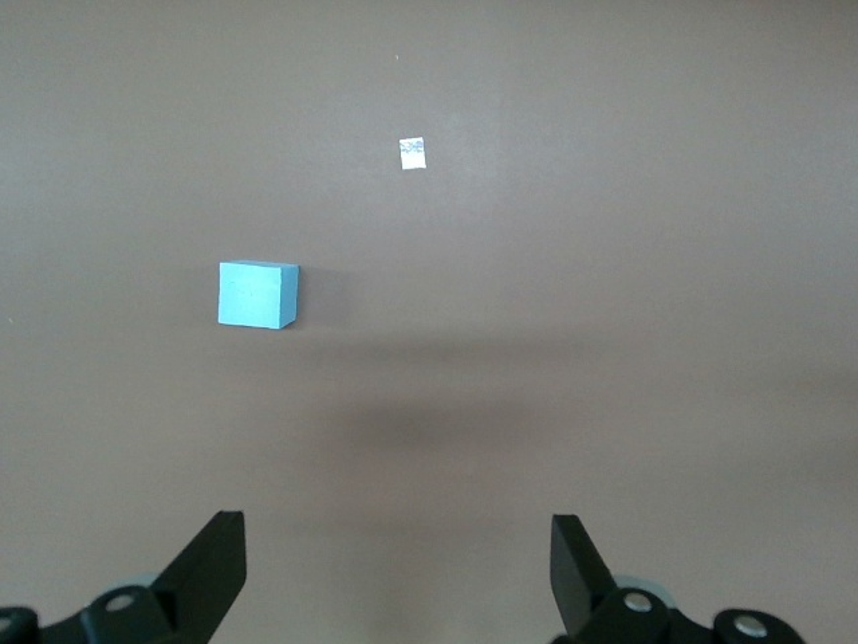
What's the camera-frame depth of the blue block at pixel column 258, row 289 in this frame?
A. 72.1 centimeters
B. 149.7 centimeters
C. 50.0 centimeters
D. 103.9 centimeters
C.
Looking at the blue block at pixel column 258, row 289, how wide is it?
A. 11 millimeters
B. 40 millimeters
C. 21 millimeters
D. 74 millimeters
D.
